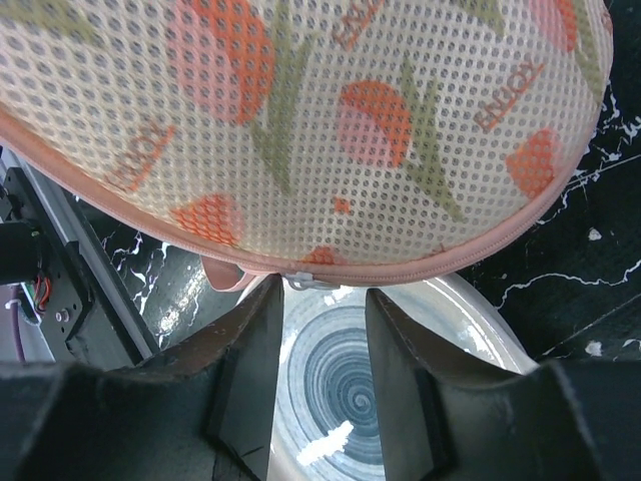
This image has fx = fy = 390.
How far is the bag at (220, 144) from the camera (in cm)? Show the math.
True size ~ 15.3 cm
Edge pixels: (8, 144), (586, 144)
Size in the image = 586 - 8 = 578 px
Distance from the camera = focal length * true size / size in the image = 390 * 15.3 / 578 = 10.3 cm
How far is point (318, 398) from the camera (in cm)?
23.3
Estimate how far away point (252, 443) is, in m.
0.088
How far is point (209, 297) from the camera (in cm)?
29.1
